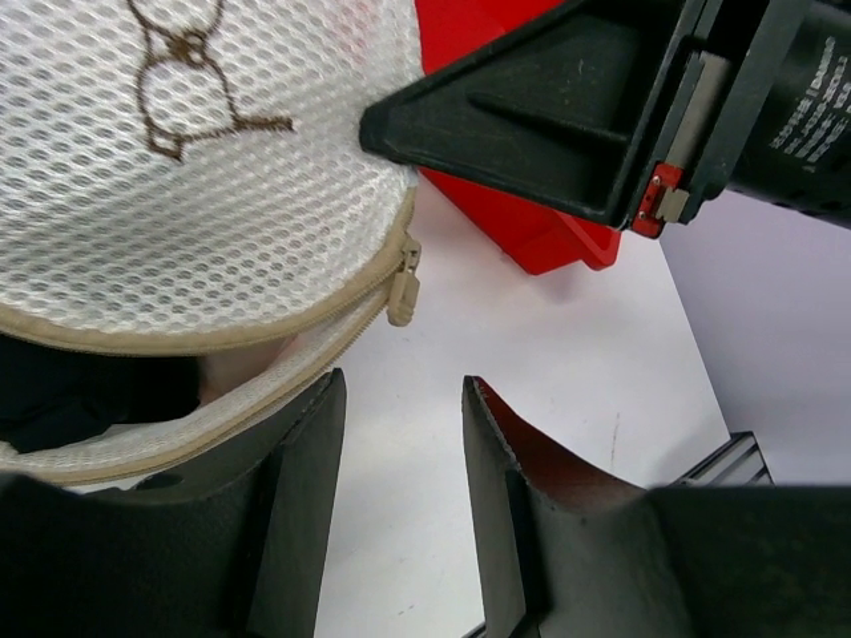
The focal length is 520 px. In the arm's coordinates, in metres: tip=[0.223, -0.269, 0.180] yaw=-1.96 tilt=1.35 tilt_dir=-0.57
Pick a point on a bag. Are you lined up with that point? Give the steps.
Bag: at (196, 209)
Where the gripper would land if it went straight down: (214, 455)
Offset right in the image ~ -0.062 m
Offset up in the image ~ 0.037 m
Image right, in the arm's axes = (cos(yaw), sin(yaw)) = (cos(-1.96), sin(-1.96)) = (-0.379, -0.925)
Image up, in the arm's axes = (-sin(yaw), cos(yaw)) = (0.925, -0.379)
Move = offset right * image right + offset up * image up = -0.062 * (-0.379, -0.925) + 0.037 * (0.925, -0.379) = (0.058, 0.043) m
New position = tip + move = (0.223, -0.269) + (0.058, 0.043) = (0.281, -0.226) m
Distance to move = sqrt(0.058**2 + 0.043**2) = 0.072 m
Lined up (within 0.02 m)? 0.072 >= 0.02, so no
